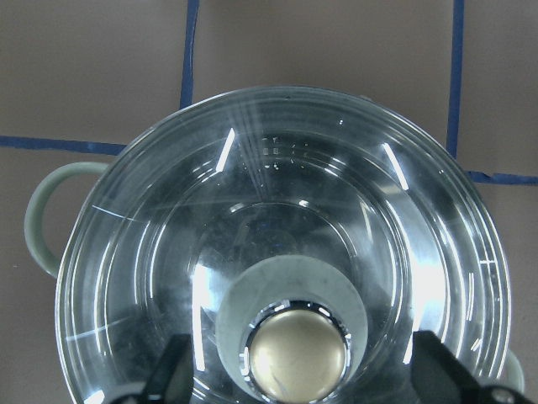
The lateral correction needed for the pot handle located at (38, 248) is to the left.
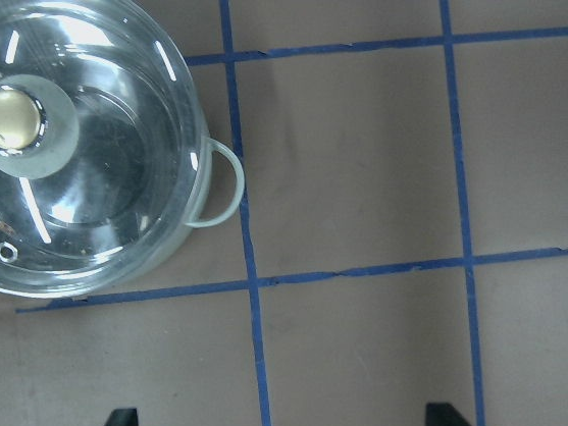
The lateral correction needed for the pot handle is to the left.
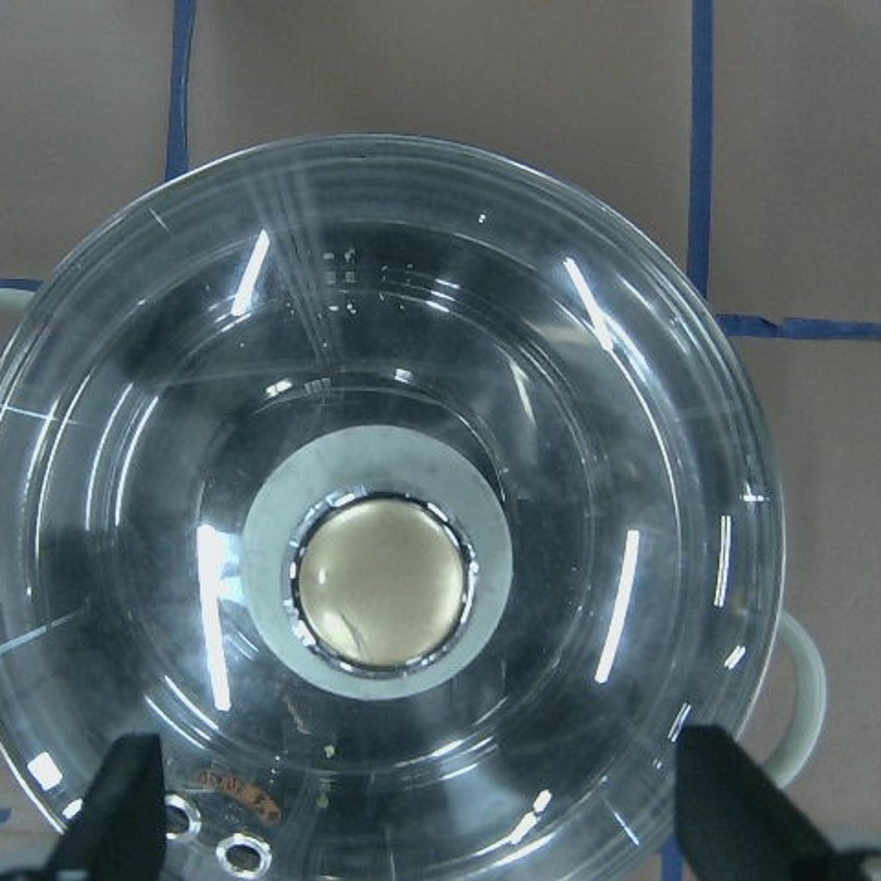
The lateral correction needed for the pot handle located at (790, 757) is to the right.
